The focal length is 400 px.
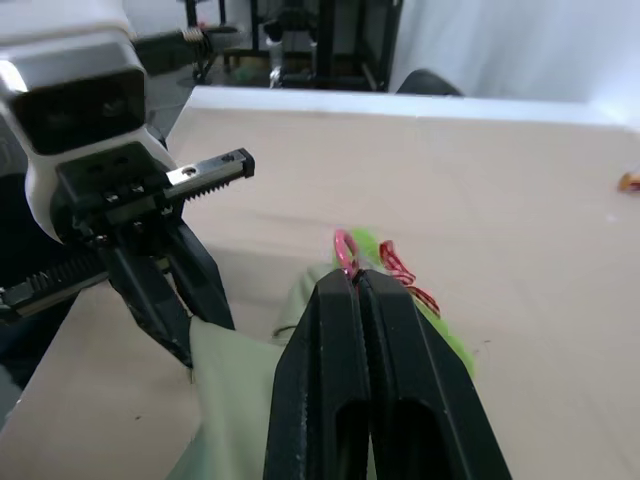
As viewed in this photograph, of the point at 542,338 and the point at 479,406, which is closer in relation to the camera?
the point at 479,406

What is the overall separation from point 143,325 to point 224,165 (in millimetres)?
81

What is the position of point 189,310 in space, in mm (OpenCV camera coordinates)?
(-51, 29, 159)

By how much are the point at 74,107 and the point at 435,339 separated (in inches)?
5.02

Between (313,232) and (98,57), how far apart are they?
301mm

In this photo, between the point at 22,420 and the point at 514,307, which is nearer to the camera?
the point at 22,420

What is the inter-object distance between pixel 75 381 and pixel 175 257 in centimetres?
16.2

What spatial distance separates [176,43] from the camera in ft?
0.55

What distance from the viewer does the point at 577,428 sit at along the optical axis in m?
0.27

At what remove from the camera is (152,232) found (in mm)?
171

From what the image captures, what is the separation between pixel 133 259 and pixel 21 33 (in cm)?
8.2

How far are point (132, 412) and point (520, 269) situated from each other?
359mm

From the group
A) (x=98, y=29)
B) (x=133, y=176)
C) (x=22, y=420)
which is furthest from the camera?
(x=22, y=420)

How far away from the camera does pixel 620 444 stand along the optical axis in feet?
0.86

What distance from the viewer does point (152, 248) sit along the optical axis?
0.17 meters

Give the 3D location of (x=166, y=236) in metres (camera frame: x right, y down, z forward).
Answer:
(-0.065, -0.001, 0.171)

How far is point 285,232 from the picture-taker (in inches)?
16.03

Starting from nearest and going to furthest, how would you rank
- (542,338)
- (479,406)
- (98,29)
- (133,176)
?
1. (479,406)
2. (98,29)
3. (133,176)
4. (542,338)

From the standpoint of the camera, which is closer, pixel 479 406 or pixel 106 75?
pixel 479 406

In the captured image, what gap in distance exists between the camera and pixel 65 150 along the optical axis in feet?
0.46

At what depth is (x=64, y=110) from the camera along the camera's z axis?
124mm

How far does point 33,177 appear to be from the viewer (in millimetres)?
152

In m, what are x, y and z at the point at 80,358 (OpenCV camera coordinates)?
(-0.165, 0.084, 0.276)
